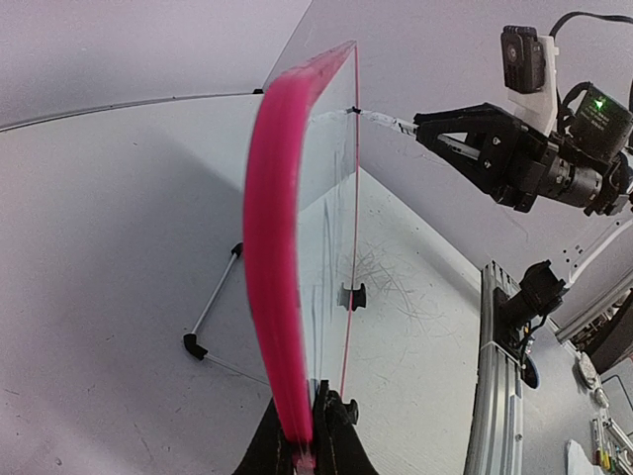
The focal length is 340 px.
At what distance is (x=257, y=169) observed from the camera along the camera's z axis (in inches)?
1.64

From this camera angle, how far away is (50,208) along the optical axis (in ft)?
0.926

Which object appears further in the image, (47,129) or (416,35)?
(416,35)

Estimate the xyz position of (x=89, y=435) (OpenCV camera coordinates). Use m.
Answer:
(-0.156, 0.146, 0.175)

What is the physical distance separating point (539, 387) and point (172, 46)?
0.936 meters

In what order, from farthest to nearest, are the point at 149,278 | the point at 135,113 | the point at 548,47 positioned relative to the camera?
the point at 135,113
the point at 149,278
the point at 548,47

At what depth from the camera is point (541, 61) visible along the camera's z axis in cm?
19.3

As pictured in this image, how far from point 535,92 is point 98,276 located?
406 mm

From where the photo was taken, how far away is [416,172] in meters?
0.759

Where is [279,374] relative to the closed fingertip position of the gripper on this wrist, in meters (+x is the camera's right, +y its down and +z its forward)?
(-0.005, -0.028, -0.041)

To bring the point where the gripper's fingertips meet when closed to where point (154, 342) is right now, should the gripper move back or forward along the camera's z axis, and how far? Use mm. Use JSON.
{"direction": "forward", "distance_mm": 165}

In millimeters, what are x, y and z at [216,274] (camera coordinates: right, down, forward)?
(-98, 46, 347)

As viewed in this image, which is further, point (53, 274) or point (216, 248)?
point (216, 248)

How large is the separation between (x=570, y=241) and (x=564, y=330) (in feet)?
0.831

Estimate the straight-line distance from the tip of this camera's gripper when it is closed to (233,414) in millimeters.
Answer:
196

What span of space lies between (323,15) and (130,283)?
0.756 metres

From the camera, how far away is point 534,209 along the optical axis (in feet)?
2.153

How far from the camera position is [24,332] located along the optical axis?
193mm

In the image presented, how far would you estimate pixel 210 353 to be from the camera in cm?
28.0

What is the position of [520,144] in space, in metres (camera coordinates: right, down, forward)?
(0.168, -0.068, 0.224)

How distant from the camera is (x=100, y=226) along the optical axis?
1.004 ft

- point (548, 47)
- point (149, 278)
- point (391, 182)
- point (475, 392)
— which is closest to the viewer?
point (548, 47)

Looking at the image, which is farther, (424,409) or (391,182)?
(391,182)

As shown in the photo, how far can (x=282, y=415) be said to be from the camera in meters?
0.061

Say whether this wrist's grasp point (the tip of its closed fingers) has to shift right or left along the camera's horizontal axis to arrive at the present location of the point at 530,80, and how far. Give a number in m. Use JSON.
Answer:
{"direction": "right", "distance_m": 0.171}

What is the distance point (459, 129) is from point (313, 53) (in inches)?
25.98

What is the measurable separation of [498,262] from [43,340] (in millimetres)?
872
